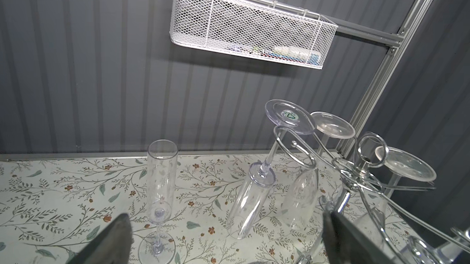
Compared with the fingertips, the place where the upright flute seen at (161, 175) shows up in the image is higher.
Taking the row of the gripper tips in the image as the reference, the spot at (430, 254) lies below it.
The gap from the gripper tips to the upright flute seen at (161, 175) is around 262 mm.
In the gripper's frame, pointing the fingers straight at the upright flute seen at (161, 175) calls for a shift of 99 mm left and 155 mm down.
